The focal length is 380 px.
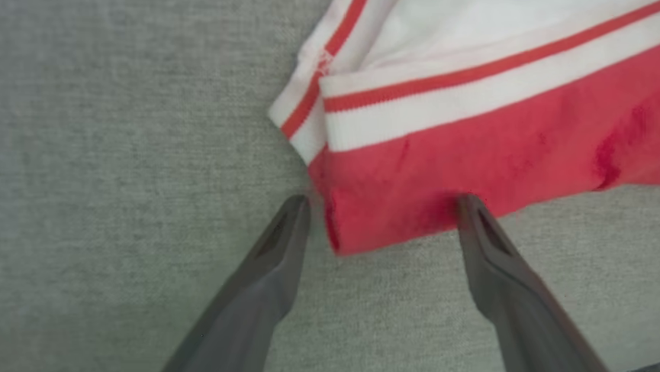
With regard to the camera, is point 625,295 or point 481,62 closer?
point 481,62

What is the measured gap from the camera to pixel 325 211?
4.26 inches

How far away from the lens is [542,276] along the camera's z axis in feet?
0.440

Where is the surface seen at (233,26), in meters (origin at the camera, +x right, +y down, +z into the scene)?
(-0.024, -0.041, 0.097)

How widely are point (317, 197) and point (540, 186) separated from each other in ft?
0.236

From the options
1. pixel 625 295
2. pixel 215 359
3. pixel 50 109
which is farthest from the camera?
pixel 625 295

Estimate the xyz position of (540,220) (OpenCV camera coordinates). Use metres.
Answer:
(0.076, 0.012, 0.128)

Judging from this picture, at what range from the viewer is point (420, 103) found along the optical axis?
97mm

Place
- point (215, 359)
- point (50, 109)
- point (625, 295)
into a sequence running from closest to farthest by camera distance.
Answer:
point (215, 359) → point (50, 109) → point (625, 295)

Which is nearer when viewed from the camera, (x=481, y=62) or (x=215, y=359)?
(x=215, y=359)

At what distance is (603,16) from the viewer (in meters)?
0.102

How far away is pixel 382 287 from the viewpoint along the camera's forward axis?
12.3 cm

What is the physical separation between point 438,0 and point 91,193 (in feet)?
0.330

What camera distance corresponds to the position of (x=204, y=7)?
0.312 ft

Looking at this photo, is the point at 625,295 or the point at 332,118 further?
the point at 625,295

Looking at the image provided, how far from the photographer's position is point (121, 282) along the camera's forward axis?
0.106 metres

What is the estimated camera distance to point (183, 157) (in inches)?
4.00

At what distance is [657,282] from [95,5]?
224mm

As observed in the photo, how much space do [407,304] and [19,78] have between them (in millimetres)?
124

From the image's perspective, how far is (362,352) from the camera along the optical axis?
0.129 meters

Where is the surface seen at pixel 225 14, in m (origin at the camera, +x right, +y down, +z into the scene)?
(-0.026, -0.043, 0.096)

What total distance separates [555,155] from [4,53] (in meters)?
0.149

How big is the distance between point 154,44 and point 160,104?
0.047 ft
